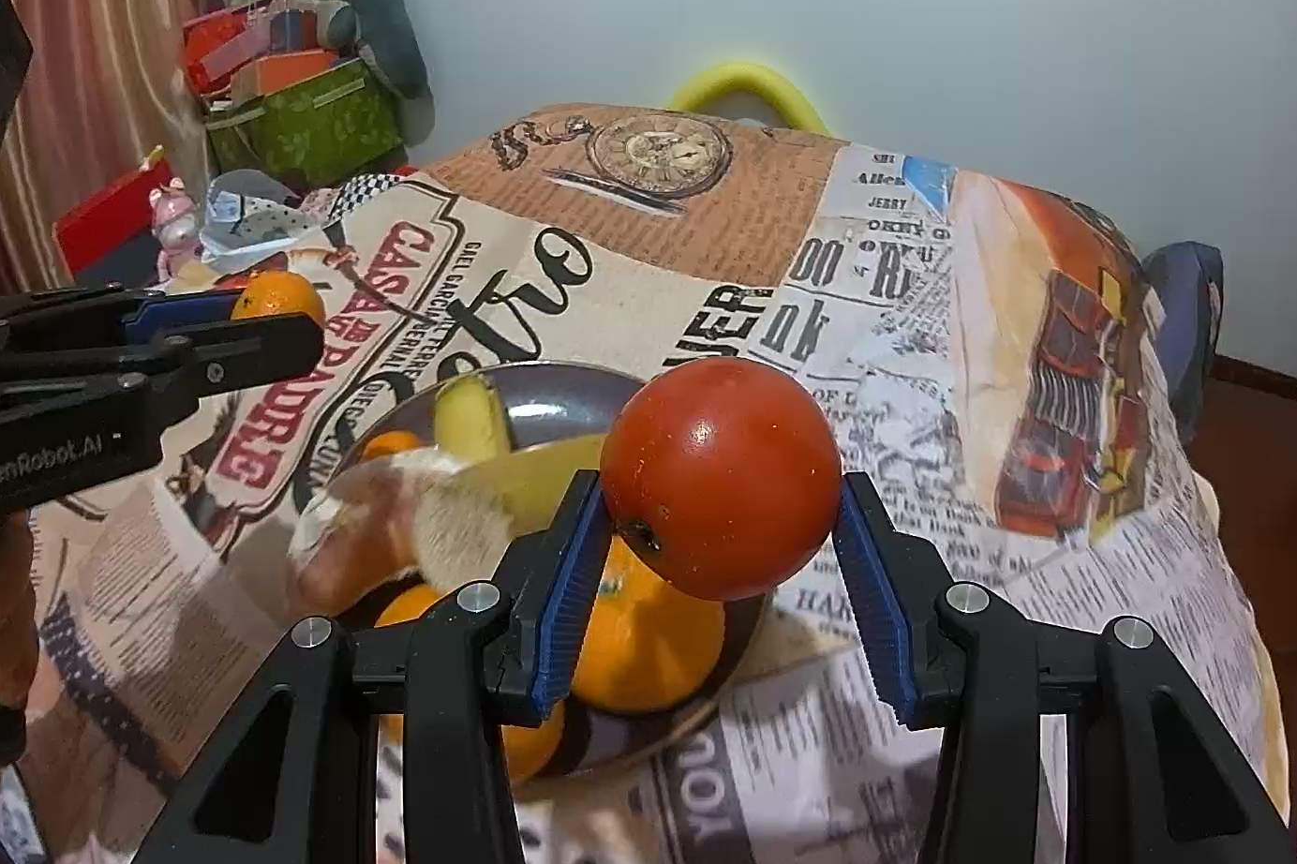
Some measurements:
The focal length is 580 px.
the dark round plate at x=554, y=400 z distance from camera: 269 mm.
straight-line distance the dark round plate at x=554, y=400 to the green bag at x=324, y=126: 1382 mm.
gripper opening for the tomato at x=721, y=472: 45 mm.
